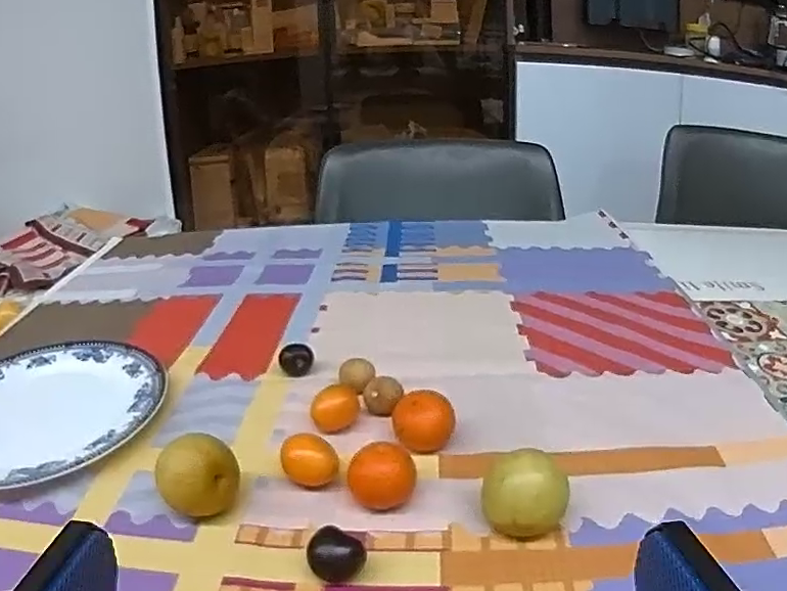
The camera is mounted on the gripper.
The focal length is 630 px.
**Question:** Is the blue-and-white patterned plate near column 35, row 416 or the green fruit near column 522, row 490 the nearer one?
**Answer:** The green fruit

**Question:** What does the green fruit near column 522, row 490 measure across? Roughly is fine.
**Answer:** ~47 mm

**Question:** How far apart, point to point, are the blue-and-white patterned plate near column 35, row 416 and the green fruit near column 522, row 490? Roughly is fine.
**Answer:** ~372 mm

